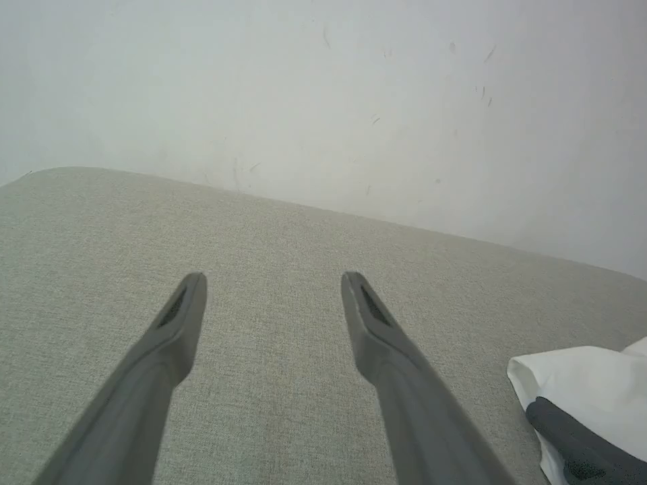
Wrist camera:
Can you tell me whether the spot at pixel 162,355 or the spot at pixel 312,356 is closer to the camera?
The spot at pixel 162,355.
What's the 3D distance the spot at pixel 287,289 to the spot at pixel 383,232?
21.3 cm.
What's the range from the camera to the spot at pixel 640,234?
75.9 cm.
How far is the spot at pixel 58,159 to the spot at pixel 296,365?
67.1 cm.
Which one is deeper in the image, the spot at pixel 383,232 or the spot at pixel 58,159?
The spot at pixel 58,159.
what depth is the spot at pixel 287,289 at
30.7 cm.
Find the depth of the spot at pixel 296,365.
24.5 cm.
